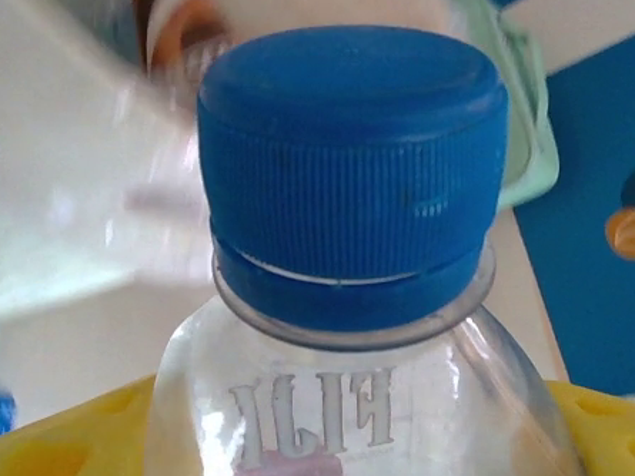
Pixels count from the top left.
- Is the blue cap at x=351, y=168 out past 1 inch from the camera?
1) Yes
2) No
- 1) Yes
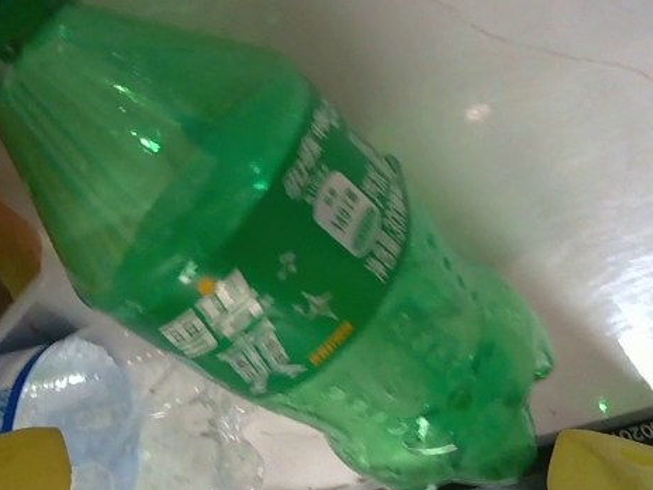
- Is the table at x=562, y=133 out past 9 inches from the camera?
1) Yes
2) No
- 2) No
